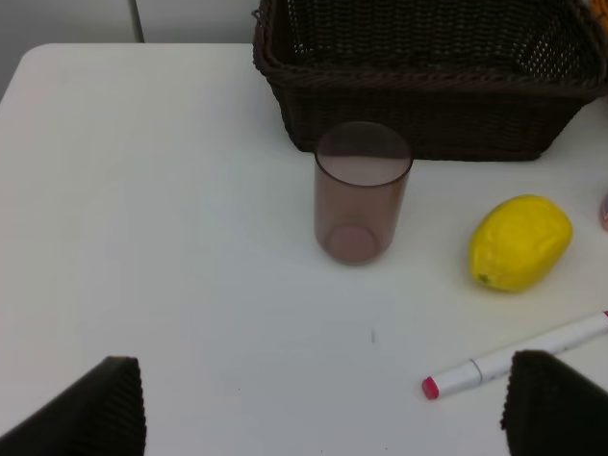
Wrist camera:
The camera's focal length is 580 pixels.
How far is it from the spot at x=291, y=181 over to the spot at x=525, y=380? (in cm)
41.3cm
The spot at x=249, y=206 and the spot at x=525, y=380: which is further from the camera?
I'd go with the spot at x=249, y=206.
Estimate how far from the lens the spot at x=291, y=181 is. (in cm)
Maybe 51.6cm.
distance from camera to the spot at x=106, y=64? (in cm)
Approximately 62.2cm.
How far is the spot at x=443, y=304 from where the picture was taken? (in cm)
43.4cm.
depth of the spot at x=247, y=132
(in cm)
I'd say 55.8cm.
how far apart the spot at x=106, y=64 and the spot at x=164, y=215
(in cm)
Somewhere around 22.9cm.
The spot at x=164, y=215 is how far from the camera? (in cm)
It's roughly 48.8cm from the lens.
